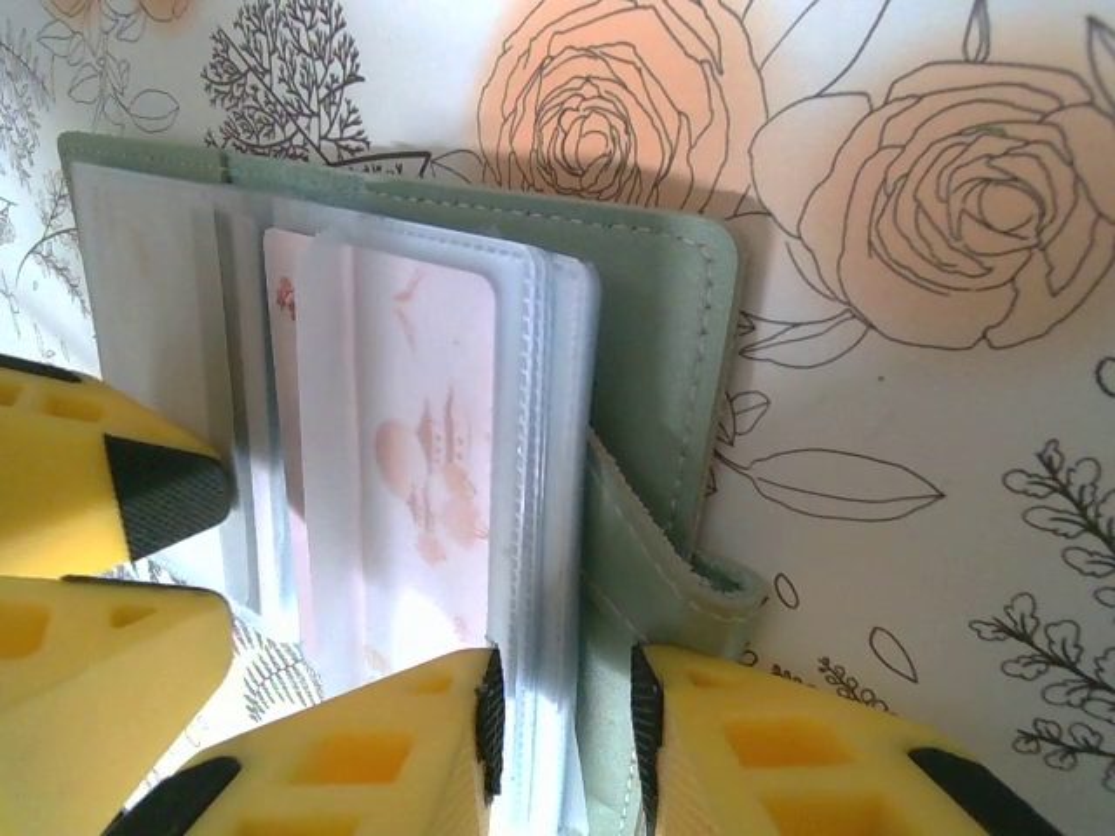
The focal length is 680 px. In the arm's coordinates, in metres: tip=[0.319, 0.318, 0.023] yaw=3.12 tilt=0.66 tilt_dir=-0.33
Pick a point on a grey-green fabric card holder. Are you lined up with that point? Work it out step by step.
Grey-green fabric card holder: at (668, 265)
Going straight down, the gripper lands at: (571, 676)
Gap right in the picture ≈ 0.011 m
Gap up in the picture ≈ 0.055 m
Picture right, in the arm's axes = (cos(yaw), sin(yaw)) = (cos(3.12), sin(3.12)) = (-1.000, 0.022)
Picture up, in the arm's axes = (-sin(yaw), cos(yaw)) = (-0.022, -1.000)
Move = gap right × picture right + gap up × picture up = 0.011 × (-1.000, 0.022) + 0.055 × (-0.022, -1.000) = (-0.012, -0.055) m
Goal = tip + move = (0.319, 0.318) + (-0.012, -0.055) = (0.307, 0.263) m
Distance to move = √((-0.012)² + (-0.055)²) = 0.056 m
Lined up (within 0.02 m)? 0.056 ≥ 0.02, so no
